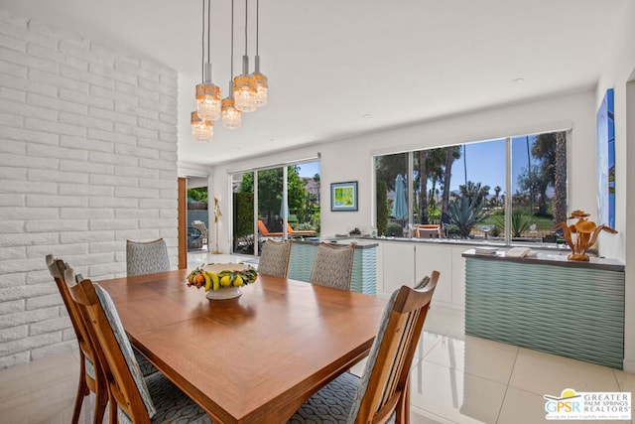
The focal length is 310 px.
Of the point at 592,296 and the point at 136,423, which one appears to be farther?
the point at 592,296

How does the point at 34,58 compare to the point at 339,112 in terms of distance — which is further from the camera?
the point at 339,112

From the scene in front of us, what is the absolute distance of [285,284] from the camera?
2.22 metres

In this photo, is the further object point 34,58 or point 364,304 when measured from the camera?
point 34,58

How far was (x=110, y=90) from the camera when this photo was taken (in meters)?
2.85

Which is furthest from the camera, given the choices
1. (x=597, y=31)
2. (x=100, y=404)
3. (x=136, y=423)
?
(x=597, y=31)

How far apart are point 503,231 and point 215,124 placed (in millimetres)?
4592

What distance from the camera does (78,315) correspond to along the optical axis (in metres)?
1.33

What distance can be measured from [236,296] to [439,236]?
12.4 ft

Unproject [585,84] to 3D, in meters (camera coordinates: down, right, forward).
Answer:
(-1.38, 2.92, 3.38)

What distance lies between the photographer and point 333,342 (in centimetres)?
122

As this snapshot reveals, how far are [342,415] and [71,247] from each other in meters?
2.64

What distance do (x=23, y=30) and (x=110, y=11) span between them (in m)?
0.77

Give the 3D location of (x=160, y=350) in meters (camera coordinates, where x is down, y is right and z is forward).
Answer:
(0.51, -0.58, 1.15)

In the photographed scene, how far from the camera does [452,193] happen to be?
4.71 metres

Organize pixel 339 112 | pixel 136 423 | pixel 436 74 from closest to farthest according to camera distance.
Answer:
1. pixel 136 423
2. pixel 436 74
3. pixel 339 112

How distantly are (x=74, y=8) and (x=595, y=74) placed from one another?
15.3 ft

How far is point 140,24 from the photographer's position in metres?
2.40

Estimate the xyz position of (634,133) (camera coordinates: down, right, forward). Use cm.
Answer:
(-56, 228, 223)

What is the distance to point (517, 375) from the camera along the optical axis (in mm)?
2355

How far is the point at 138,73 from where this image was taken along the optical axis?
2998 millimetres

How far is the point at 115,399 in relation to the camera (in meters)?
1.18

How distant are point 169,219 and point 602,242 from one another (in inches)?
176
